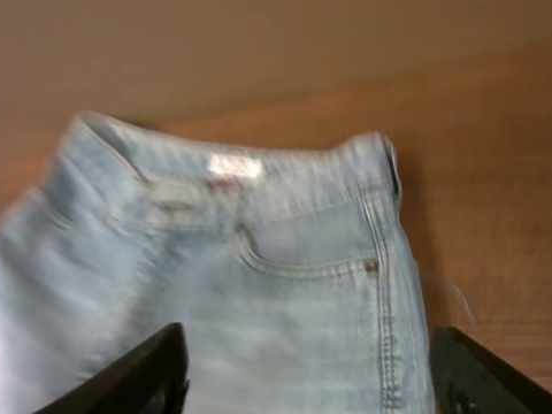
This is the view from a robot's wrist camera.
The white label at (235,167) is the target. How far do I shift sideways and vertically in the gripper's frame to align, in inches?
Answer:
3.0 inches to the left, 1.5 inches down.
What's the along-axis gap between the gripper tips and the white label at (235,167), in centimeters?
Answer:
25.5 centimeters.
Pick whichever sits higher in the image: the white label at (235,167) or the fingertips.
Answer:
The white label at (235,167).
